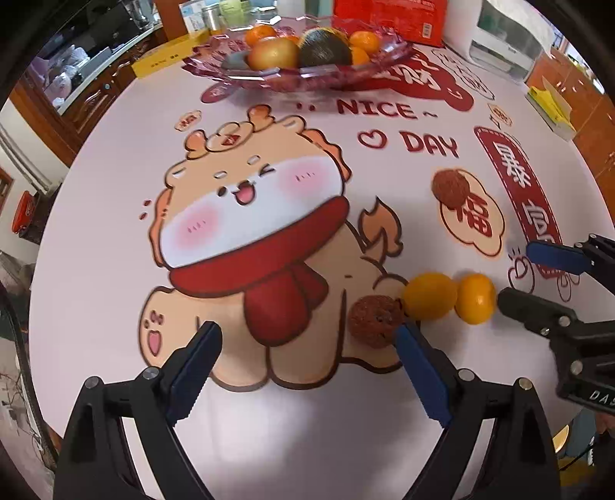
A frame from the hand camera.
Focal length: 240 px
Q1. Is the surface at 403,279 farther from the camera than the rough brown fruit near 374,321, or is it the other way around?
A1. That's the surface at 403,279.

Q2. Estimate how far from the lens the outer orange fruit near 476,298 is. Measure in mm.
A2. Roughly 120 millimetres.

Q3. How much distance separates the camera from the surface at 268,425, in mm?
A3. 125 millimetres from the camera.

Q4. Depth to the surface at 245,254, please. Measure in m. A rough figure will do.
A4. Roughly 0.16 metres from the viewpoint.

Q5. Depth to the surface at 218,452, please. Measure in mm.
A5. It's roughly 117 millimetres from the lens.

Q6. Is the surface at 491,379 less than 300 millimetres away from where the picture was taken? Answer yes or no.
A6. yes

